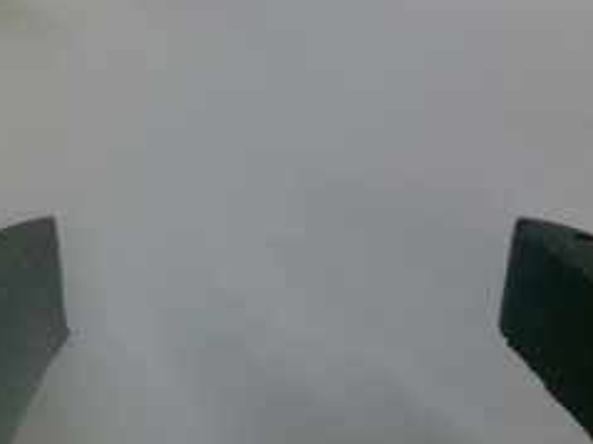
1. Please tell me the depth of pixel x=470, y=311 as seen from the camera. Answer in a sentence.
Seen from the camera, pixel x=470, y=311 lies at a depth of 15.1 centimetres.
2. What distance separates pixel x=219, y=110 from the camera? Answer in a sentence.
From the viewpoint of this photo, pixel x=219, y=110 is 20.8 centimetres away.
3. What's the distance to pixel x=251, y=390 from the camera position? Answer in a sentence.
From the lens, pixel x=251, y=390 is about 13.6 centimetres away.
4. Camera distance of pixel x=150, y=100? Answer in a sentence.
Pixel x=150, y=100 lies at roughly 21.3 centimetres from the camera.
